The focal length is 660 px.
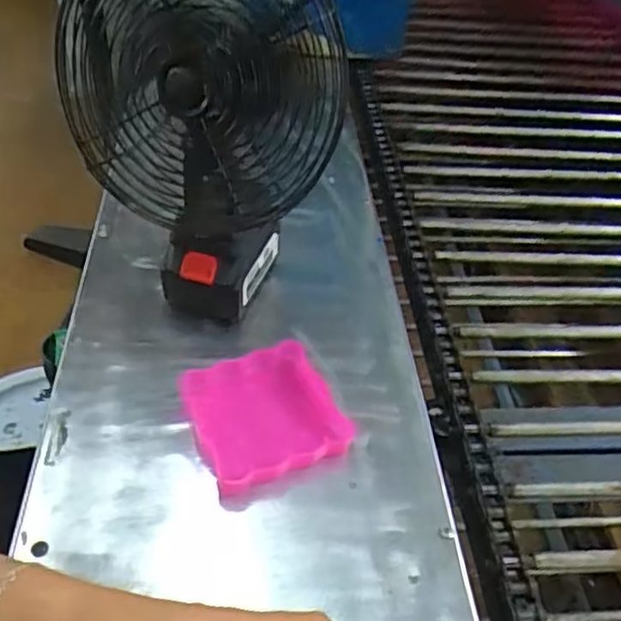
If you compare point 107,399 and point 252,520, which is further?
point 107,399

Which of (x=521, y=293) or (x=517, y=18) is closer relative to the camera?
(x=521, y=293)

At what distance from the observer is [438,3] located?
106.5cm

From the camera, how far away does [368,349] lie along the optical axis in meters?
0.571

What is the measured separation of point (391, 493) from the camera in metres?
0.477

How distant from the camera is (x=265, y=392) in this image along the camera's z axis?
1.733ft

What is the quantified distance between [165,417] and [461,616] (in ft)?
0.825

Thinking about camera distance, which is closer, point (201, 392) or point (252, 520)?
point (252, 520)

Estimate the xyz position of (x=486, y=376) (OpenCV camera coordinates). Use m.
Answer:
(0.158, 0.060, 0.590)

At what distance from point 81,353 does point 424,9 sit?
80.6 cm

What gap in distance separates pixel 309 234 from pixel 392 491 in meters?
0.302

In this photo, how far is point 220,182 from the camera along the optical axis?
0.490m

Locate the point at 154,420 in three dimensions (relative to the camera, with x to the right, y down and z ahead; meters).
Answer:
(-0.119, 0.084, 0.503)

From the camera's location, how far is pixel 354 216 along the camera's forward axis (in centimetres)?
71.0

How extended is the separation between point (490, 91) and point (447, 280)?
1.680 feet

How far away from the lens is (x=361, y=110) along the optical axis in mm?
1029

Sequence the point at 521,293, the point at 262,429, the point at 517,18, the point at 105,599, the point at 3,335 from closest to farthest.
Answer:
1. the point at 105,599
2. the point at 262,429
3. the point at 521,293
4. the point at 517,18
5. the point at 3,335

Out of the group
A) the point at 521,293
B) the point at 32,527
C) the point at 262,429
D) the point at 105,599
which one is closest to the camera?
the point at 105,599

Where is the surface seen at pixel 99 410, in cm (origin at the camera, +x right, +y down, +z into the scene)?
(-16.2, 7.7, 50.3)

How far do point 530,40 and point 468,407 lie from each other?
0.817m

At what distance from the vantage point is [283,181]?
19.56 inches

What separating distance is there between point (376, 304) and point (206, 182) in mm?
201

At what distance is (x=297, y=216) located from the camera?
27.41 inches
